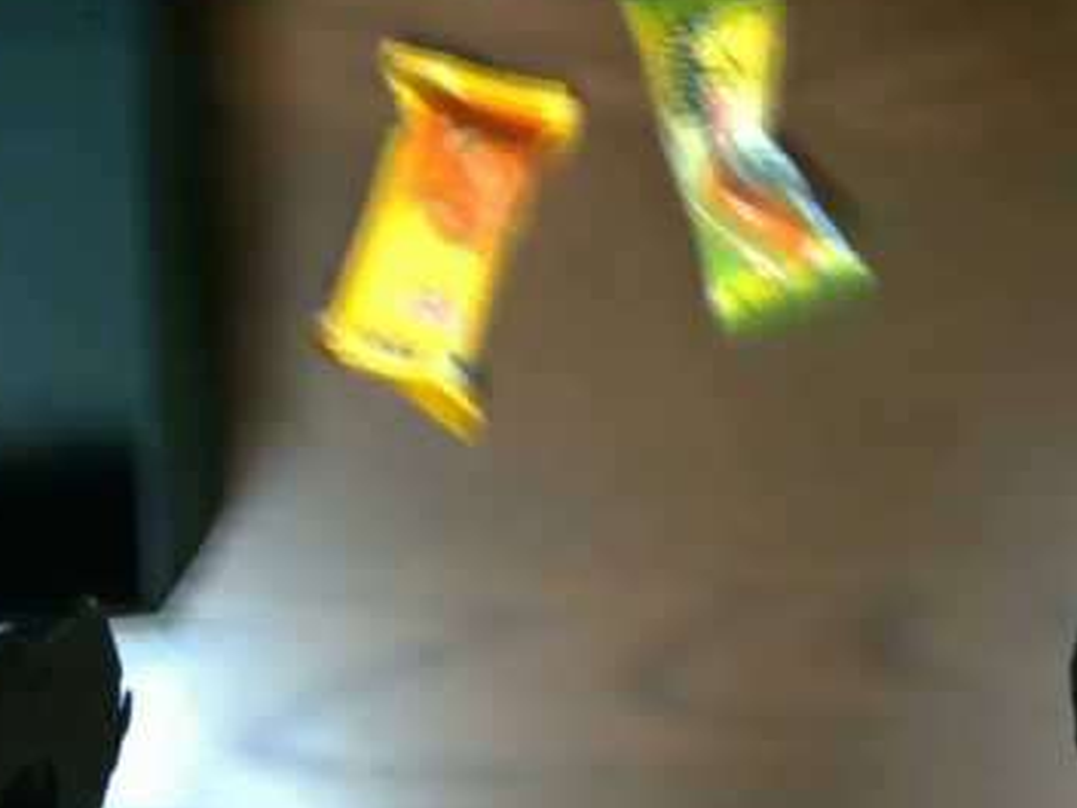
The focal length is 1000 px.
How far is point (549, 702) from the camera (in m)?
0.370
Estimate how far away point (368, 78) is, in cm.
34.7
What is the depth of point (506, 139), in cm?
33.5
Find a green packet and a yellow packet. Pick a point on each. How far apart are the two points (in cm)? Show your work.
Green packet: at (778, 255), depth: about 34.5 cm
Yellow packet: at (484, 130), depth: about 33.2 cm
Offset in the image plane: about 10.9 cm
Depth offset = 34.5 - 33.2 = 1.3 cm
Total distance = sqrt(offset in the image plane^2 + depth offset^2) = sqrt(10.9^2 + 1.3^2) = 11.0 cm
